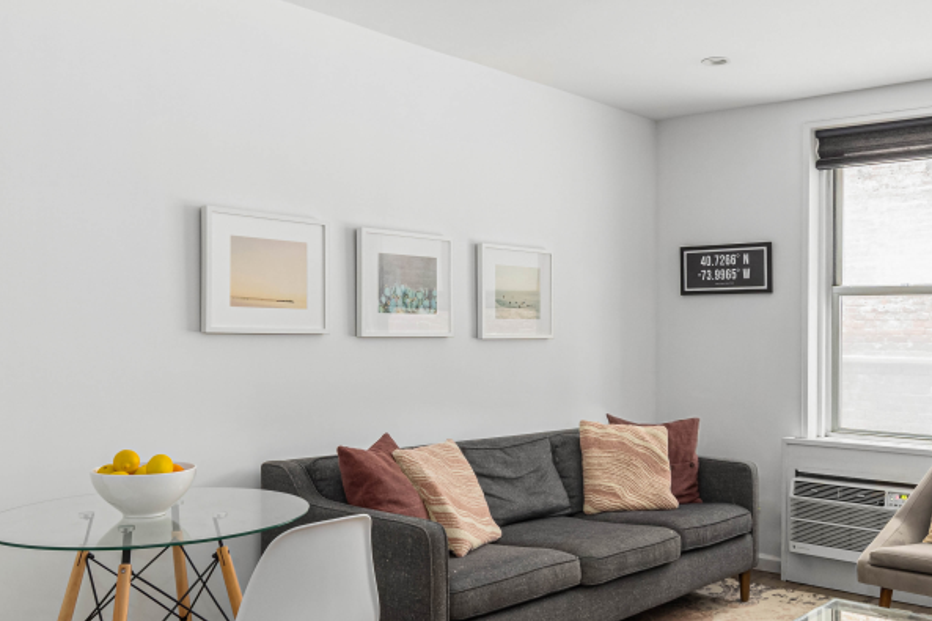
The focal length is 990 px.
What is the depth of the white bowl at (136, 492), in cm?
269.3
